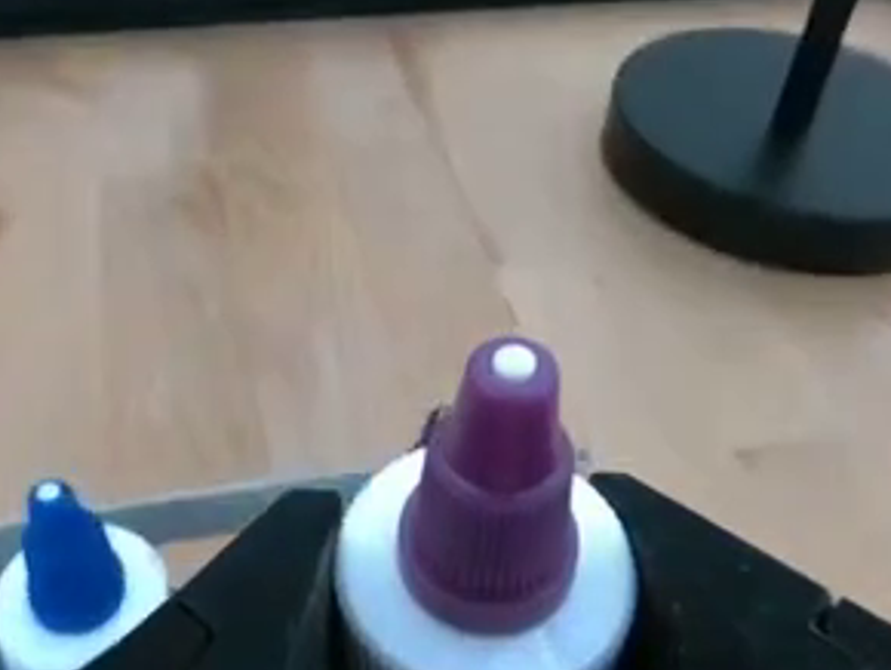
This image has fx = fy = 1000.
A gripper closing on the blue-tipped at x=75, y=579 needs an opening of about 0.5 in.
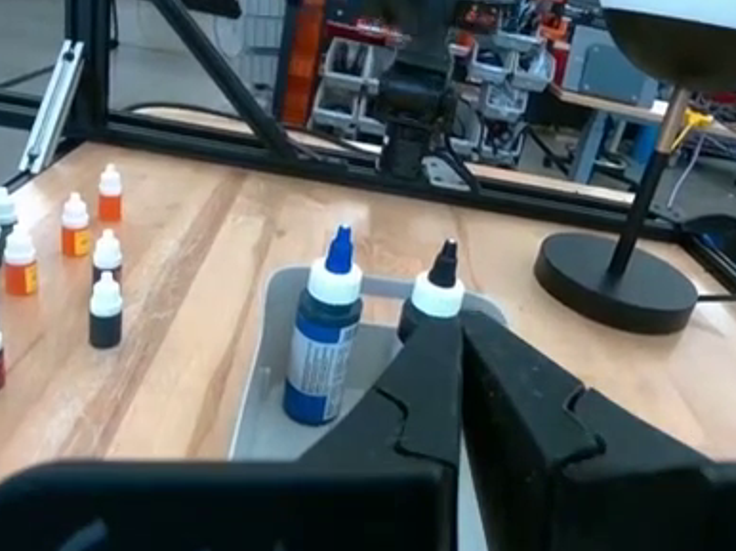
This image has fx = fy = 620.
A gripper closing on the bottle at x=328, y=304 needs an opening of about 1.3 in.
